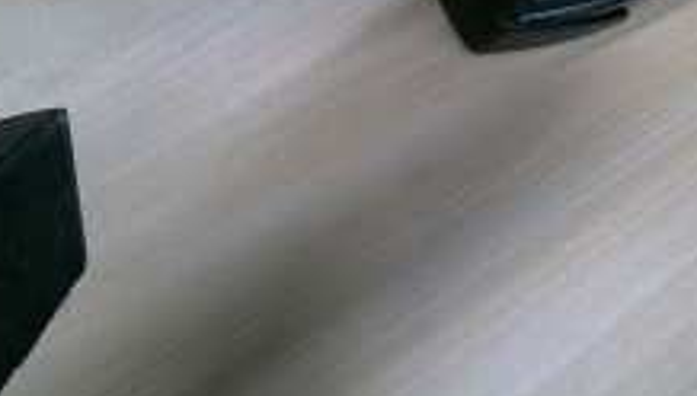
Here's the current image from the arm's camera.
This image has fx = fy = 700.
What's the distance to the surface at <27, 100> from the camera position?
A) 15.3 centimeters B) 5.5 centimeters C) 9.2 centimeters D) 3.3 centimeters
A
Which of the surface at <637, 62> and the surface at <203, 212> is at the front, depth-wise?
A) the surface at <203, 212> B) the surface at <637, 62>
A
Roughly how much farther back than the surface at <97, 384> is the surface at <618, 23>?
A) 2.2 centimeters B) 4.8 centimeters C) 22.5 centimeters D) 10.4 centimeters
B
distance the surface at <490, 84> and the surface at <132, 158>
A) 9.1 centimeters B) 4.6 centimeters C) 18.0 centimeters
A
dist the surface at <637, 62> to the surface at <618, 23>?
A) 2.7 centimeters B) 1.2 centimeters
B
